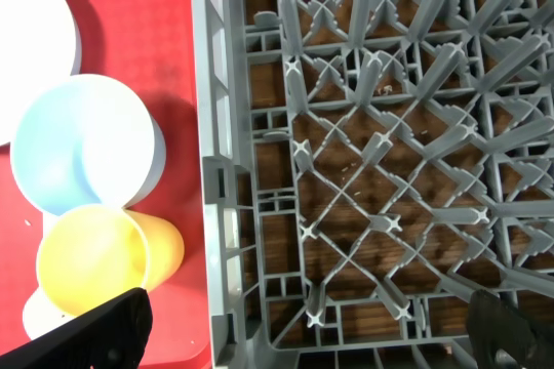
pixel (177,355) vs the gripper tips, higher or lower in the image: lower
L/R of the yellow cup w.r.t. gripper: left
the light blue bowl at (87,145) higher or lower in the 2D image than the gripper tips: higher
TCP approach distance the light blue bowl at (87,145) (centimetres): 21.8
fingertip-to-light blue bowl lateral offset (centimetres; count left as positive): 20.5
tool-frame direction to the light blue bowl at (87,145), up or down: down
